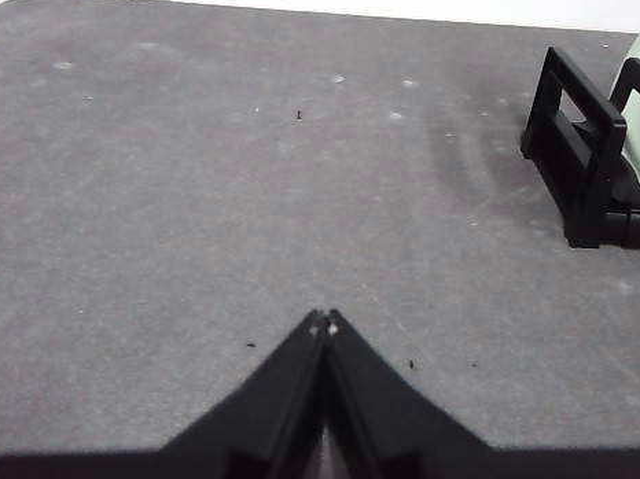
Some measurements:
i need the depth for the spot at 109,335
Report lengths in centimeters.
28.1 cm

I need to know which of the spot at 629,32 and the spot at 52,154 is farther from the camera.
the spot at 629,32

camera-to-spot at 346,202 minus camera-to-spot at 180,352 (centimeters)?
10.2 cm

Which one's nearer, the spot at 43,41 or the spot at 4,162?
the spot at 4,162

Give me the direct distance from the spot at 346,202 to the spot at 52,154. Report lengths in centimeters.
19.3 cm

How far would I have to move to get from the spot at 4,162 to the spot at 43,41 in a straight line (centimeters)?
22.6 cm

